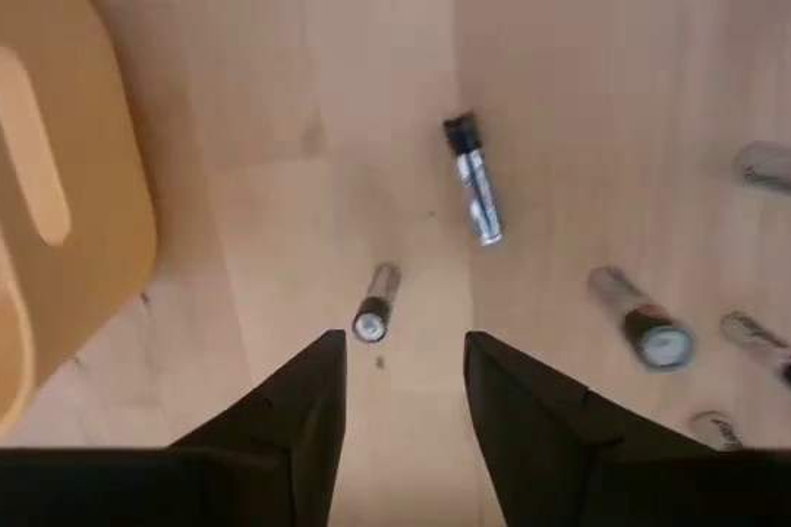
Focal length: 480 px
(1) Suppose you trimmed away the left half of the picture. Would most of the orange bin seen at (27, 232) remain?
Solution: no
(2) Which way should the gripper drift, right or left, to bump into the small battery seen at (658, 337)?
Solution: right
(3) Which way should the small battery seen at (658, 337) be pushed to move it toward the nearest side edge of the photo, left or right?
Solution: right
